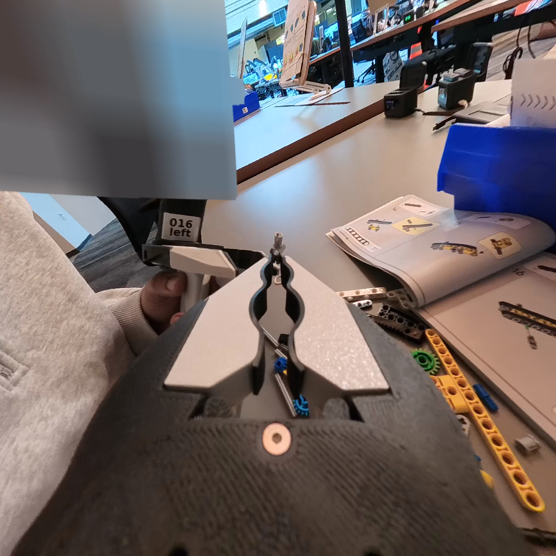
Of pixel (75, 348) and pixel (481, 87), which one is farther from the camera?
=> Probably pixel (481, 87).
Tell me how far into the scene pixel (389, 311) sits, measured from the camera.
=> Its depth is about 212 mm.
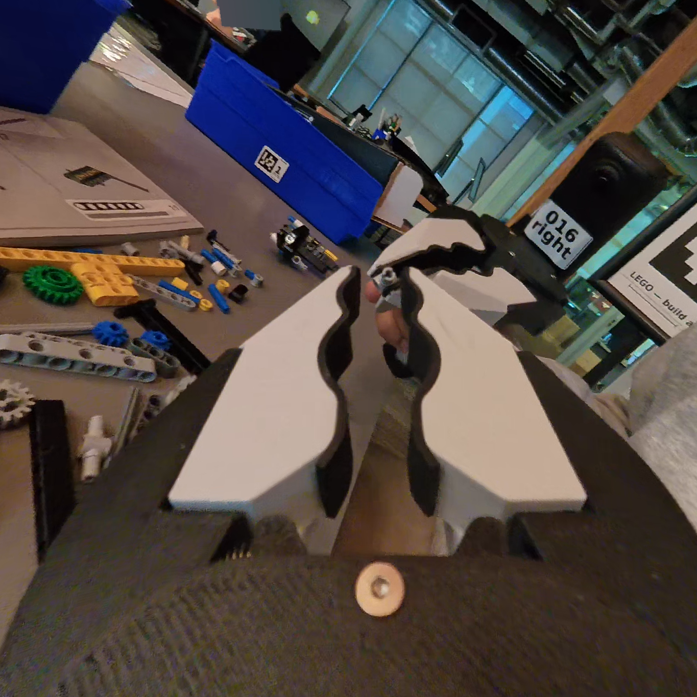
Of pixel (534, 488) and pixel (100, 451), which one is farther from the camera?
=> Probably pixel (100, 451).
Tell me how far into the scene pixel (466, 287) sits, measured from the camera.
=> Its depth is about 173 mm.
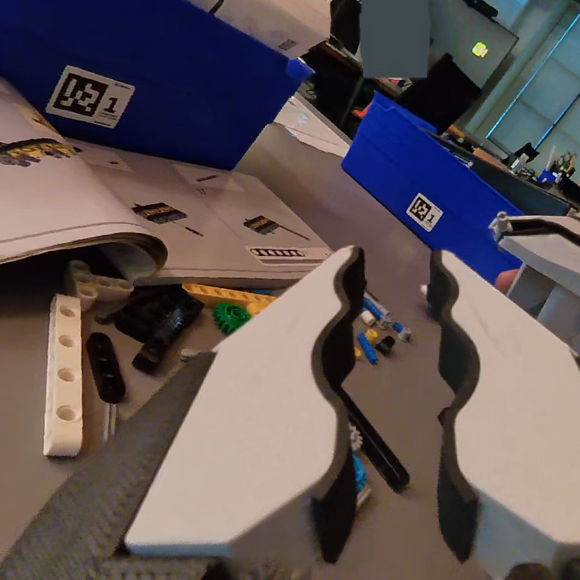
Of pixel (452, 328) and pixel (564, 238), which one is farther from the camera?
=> Probably pixel (564, 238).
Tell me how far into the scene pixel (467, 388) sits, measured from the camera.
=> Its depth is about 90 mm.
